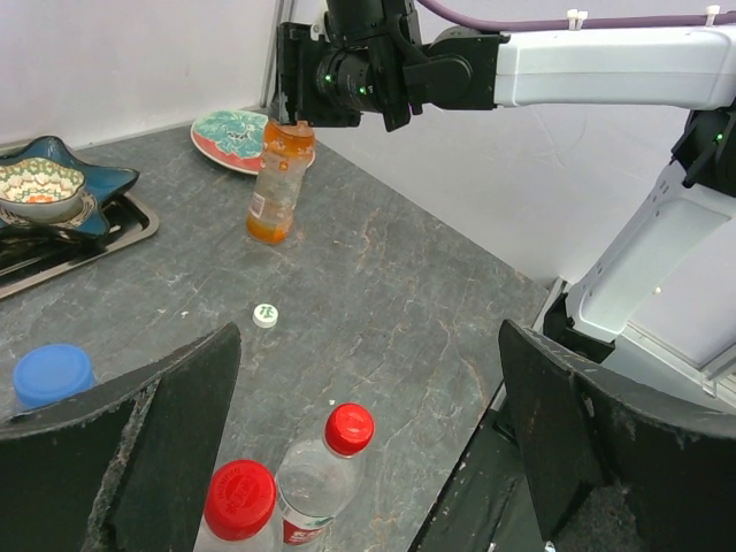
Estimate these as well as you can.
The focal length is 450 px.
- The orange bottle near (288, 144) is not as close as the blue cap near (54, 373) to which side edge of the photo, right or left?
= left
- If this image were projected onto a thin translucent screen, which side of the white cap near (265, 315) would the blue cap near (54, 373) seem to be on, right or left, to someone standing behind the screen?
= right
